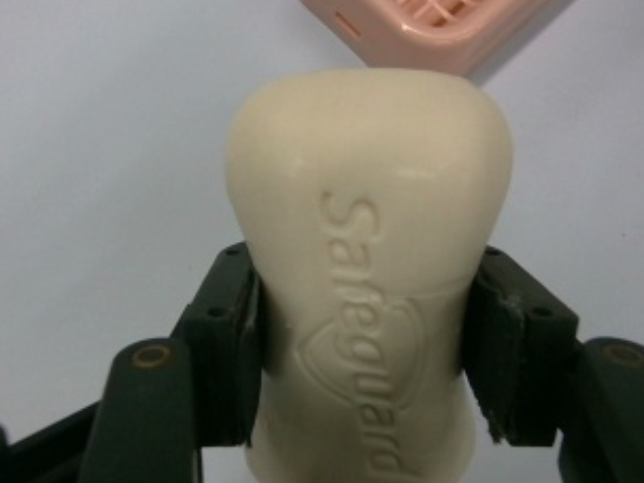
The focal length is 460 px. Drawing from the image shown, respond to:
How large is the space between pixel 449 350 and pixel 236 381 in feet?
0.13

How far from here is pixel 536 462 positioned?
164mm

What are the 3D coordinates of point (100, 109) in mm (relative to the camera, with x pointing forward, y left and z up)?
(186, 90, 53)

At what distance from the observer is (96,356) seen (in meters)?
0.17

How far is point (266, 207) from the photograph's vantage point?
0.251ft

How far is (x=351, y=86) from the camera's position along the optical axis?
0.08 meters

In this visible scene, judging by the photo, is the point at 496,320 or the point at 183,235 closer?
the point at 496,320

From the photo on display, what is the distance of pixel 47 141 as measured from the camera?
0.606ft

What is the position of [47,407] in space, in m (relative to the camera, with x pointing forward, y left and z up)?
(0.169, 0.101, -0.061)

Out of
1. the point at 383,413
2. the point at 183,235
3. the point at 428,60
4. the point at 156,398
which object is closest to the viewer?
the point at 156,398

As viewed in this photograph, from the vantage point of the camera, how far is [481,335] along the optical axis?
0.274 feet

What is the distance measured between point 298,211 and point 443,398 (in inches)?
1.76

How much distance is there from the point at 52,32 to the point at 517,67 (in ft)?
0.63

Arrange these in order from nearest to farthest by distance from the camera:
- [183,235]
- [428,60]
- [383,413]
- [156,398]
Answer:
[156,398], [383,413], [428,60], [183,235]

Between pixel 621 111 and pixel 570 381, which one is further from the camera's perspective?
pixel 621 111

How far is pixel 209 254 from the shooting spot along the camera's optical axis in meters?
0.18

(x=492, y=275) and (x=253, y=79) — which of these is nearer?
(x=492, y=275)

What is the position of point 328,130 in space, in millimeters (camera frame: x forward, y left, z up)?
(72, -1, 17)

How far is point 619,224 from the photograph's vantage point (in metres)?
0.17

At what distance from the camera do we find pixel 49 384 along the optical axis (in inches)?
6.70

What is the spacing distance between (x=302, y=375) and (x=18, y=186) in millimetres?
160

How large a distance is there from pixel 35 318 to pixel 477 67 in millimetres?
196

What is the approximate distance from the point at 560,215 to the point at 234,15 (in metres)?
0.15
